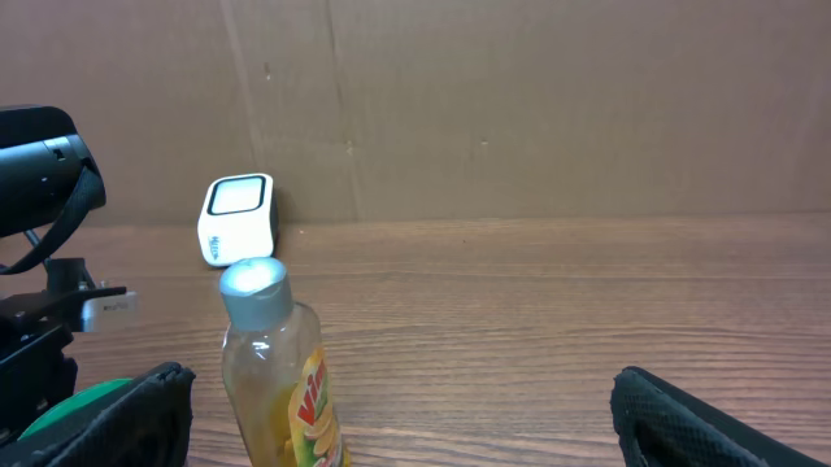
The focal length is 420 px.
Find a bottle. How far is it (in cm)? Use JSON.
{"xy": [275, 375], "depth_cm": 20.2}
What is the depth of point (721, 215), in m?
0.59
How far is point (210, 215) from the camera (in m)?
0.54
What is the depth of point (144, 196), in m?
0.69
